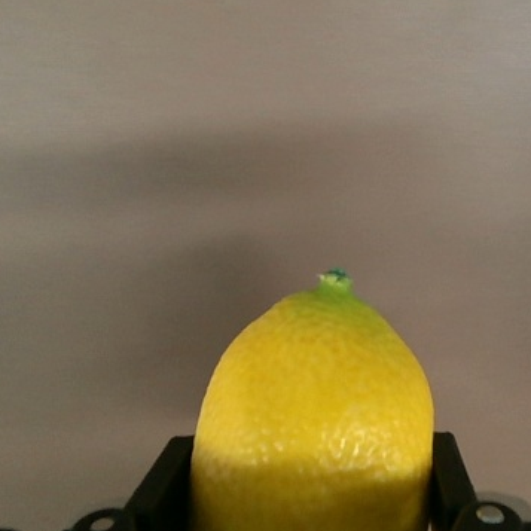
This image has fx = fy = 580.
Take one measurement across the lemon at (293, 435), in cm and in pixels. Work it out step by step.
True span ~ 5.6 cm
Endpoints: (196, 433), (432, 438)
Span in pixels = sqrt((432 - 196)**2 + (438 - 433)**2) = 236 px
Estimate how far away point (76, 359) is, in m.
0.299
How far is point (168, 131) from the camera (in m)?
0.266
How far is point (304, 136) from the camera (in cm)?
26.3
